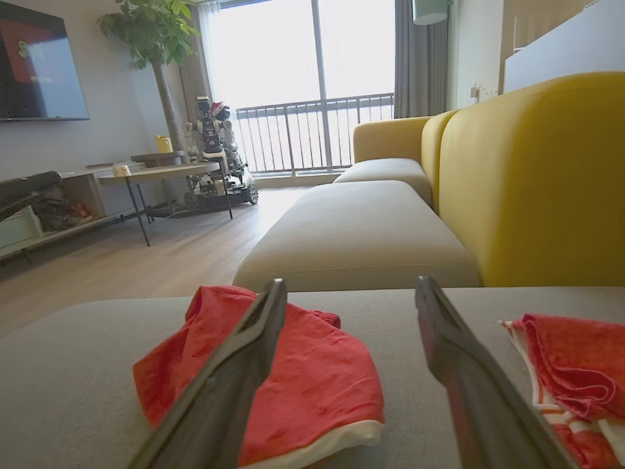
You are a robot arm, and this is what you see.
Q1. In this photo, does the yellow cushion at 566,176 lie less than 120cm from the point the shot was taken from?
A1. yes

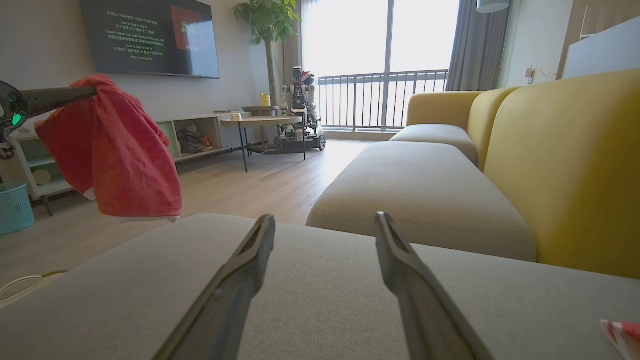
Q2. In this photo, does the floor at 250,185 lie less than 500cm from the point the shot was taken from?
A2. yes

